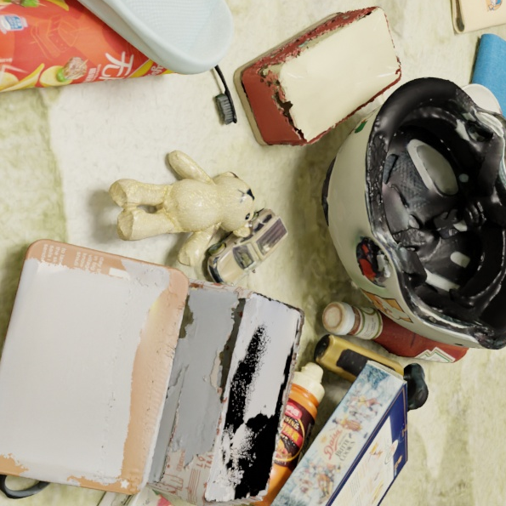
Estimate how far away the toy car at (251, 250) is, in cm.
74.0
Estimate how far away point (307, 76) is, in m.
0.724
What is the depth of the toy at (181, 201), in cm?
67.6
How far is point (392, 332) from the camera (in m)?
0.827
